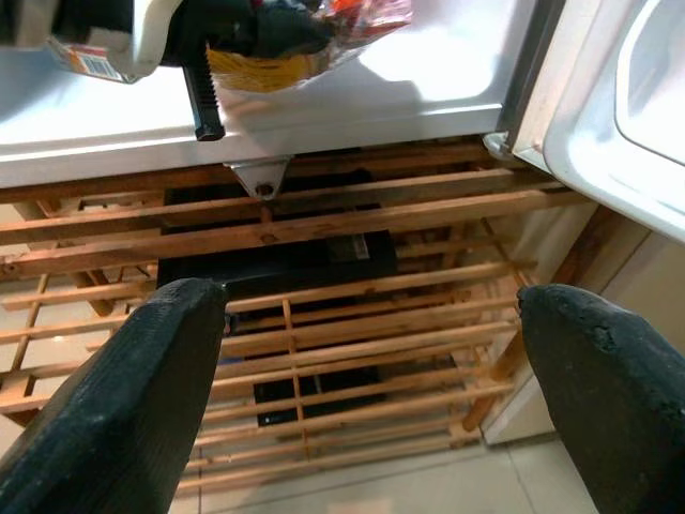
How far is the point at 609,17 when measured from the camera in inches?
8.22

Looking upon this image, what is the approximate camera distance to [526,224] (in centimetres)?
42.1

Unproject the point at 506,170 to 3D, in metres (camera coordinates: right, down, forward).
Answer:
(0.125, -0.062, 0.328)

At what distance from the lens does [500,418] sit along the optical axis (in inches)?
29.23

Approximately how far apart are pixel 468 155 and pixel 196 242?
21.7 centimetres

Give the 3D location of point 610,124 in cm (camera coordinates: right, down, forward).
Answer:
(13.7, -6.5, 21.9)

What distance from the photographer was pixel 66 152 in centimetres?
28.0

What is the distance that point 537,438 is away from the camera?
0.84 m

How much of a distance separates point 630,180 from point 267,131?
0.22 m

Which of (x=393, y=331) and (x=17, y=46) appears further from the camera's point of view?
(x=393, y=331)

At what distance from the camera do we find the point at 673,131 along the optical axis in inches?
8.15

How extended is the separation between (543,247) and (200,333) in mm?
425

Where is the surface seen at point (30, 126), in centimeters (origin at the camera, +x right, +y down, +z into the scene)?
(-20.3, -8.2, 27.9)

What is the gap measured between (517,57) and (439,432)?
2.403 feet

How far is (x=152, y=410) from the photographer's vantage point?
0.06 metres

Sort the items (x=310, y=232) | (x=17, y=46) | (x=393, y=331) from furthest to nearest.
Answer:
(x=393, y=331), (x=310, y=232), (x=17, y=46)

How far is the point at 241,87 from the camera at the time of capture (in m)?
0.24

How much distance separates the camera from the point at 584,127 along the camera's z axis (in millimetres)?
225

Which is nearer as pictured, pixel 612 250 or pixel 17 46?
pixel 17 46

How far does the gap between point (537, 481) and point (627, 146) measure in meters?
0.80

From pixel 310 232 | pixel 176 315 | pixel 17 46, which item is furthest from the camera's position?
pixel 310 232

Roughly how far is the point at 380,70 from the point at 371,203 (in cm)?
10.4

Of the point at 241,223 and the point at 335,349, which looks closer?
the point at 241,223
